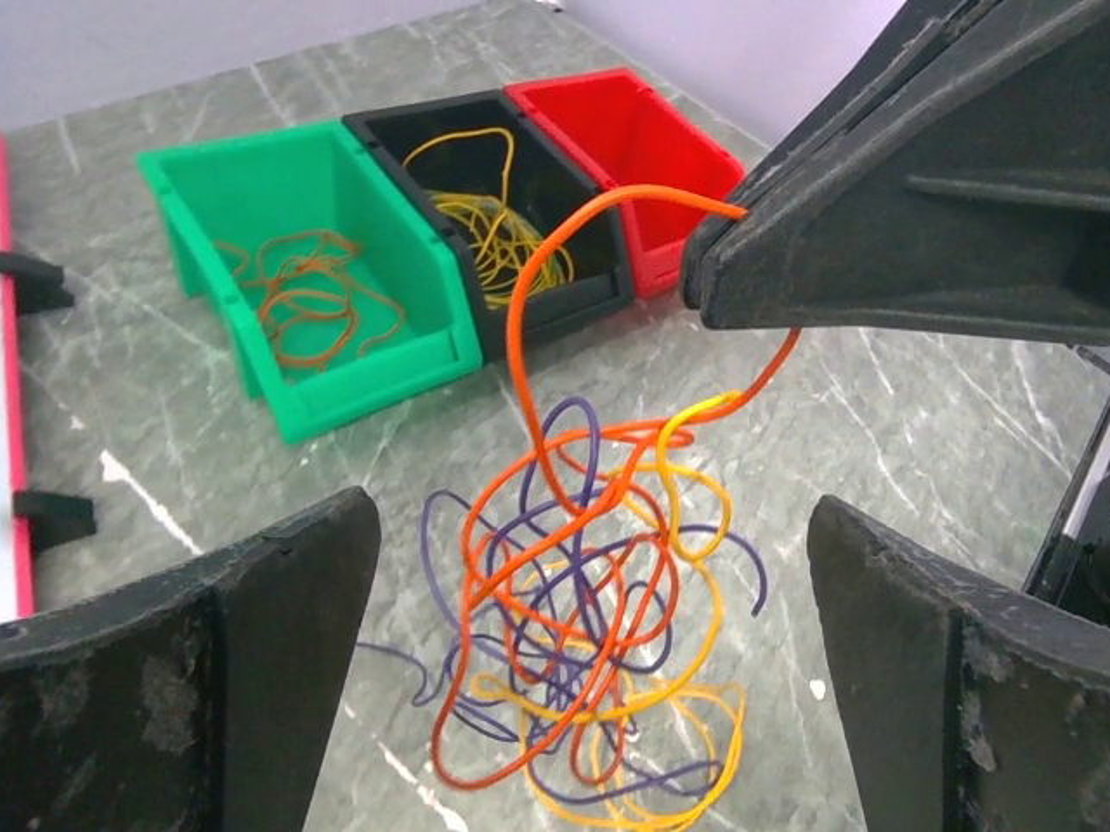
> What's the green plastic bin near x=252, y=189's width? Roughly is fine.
About 5 inches.
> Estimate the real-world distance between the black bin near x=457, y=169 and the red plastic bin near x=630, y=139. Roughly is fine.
About 6 inches.
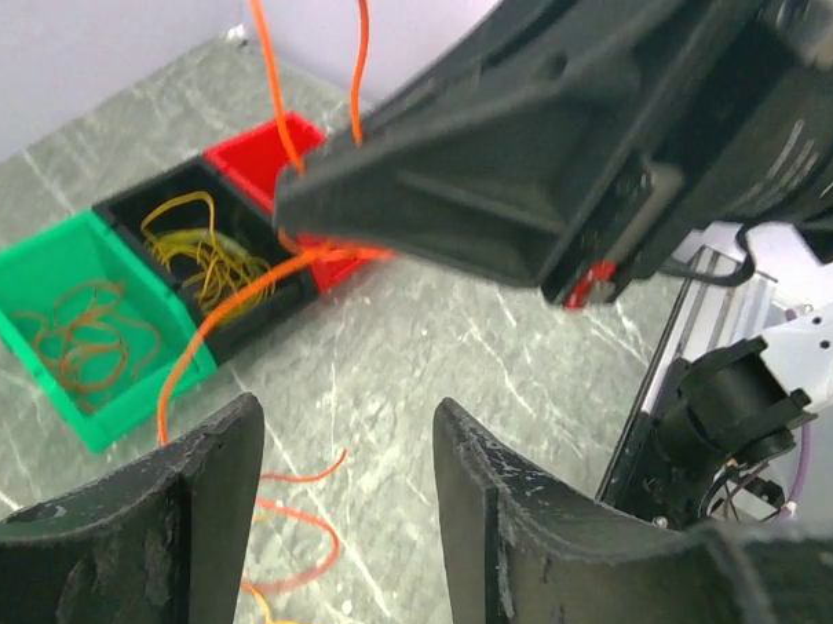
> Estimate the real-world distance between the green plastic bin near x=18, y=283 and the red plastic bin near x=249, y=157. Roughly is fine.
About 10 inches.
